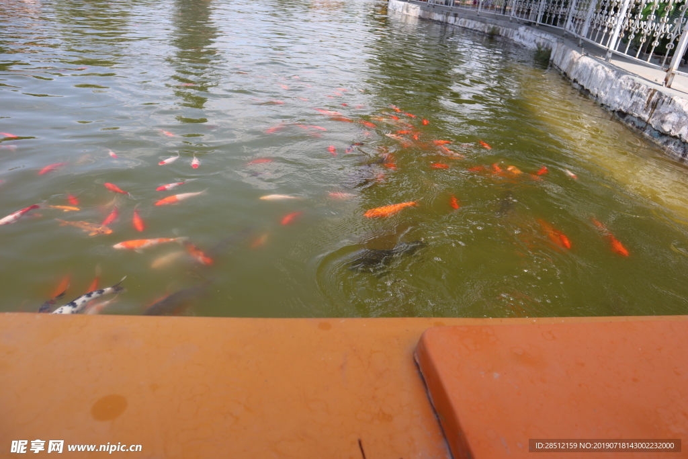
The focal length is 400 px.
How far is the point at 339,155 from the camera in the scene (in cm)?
607

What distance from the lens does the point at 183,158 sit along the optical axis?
5707mm

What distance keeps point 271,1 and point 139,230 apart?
1110 inches

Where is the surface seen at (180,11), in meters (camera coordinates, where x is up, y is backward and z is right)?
(10.48, -19.34, -7.88)

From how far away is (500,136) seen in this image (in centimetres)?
754

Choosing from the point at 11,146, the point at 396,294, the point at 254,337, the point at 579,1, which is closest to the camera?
the point at 254,337

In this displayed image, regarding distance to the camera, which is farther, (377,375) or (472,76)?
(472,76)

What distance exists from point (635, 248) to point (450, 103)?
19.3 feet

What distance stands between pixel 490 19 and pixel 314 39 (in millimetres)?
12778

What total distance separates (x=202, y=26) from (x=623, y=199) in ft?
53.2

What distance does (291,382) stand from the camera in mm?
1710

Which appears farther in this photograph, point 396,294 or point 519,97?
point 519,97

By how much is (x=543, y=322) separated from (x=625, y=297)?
2.13m

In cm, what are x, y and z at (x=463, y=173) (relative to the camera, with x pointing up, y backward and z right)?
(82, -583, 173)

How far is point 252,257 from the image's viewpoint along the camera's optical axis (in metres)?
3.95

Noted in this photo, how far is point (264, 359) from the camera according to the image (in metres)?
1.81

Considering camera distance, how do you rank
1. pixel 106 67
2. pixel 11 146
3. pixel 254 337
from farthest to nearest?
pixel 106 67 > pixel 11 146 > pixel 254 337

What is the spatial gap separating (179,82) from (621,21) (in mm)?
10609

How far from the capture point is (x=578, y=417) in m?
1.50

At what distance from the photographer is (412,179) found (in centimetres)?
551

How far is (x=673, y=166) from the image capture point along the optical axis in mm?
6637

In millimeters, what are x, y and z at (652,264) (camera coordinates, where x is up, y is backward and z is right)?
(-367, -4215, 3233)
